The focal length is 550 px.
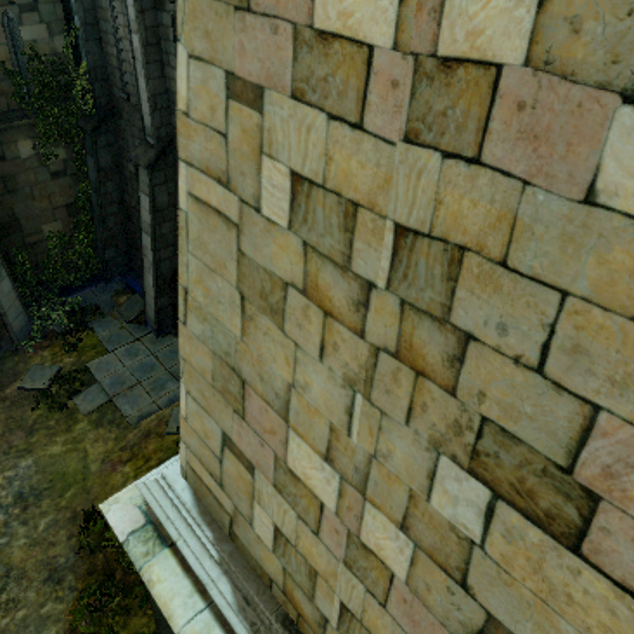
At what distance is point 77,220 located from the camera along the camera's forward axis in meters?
16.8

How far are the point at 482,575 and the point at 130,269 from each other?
56.0 ft

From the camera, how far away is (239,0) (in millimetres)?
2670

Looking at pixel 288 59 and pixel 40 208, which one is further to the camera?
pixel 40 208

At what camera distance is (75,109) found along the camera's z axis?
1521cm

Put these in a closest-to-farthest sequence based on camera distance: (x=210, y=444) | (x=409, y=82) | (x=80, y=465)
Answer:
(x=409, y=82) → (x=210, y=444) → (x=80, y=465)

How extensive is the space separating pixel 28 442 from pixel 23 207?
6.69 meters

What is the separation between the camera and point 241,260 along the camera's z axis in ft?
11.8

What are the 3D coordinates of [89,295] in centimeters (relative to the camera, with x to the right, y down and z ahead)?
(-724, -78, 1754)

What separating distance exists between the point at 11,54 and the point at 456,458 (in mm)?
15832

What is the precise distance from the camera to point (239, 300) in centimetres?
378

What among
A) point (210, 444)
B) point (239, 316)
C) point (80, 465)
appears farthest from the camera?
point (80, 465)

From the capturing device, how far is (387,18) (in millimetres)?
2072

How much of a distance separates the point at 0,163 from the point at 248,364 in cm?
1434

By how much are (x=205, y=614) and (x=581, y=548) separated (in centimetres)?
395

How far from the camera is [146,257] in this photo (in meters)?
14.9

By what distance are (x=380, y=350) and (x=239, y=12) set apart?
1914 millimetres

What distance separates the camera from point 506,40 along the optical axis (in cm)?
177

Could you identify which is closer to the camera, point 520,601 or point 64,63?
point 520,601

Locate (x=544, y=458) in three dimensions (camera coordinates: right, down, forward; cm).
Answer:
(91, 54, 237)

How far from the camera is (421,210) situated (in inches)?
91.8

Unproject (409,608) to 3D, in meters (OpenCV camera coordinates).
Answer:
(0.53, 1.64, 3.54)

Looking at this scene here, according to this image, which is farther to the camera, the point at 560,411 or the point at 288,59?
the point at 288,59
